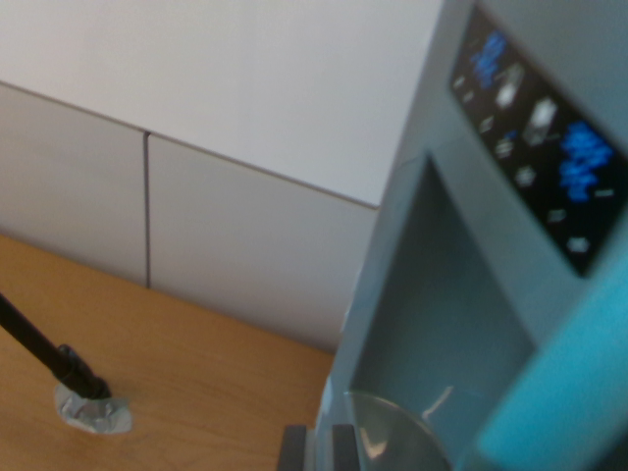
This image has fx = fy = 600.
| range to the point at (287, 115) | 47.9 centimetres. |
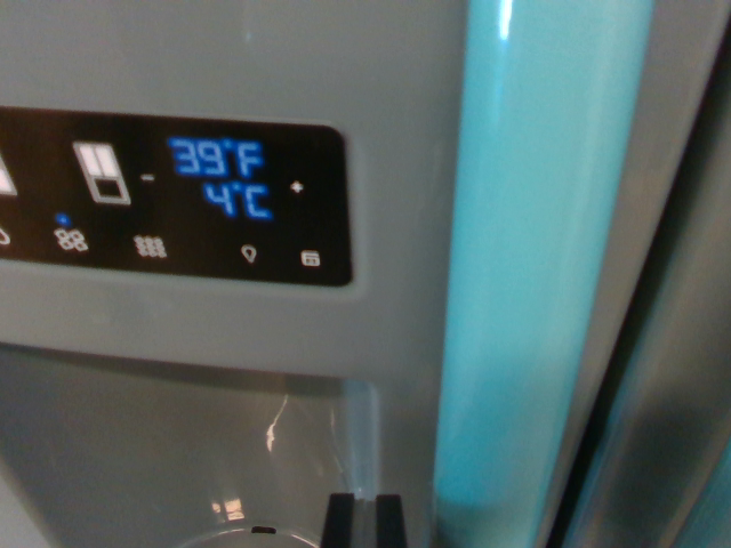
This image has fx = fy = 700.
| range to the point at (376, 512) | 13.7 centimetres. |
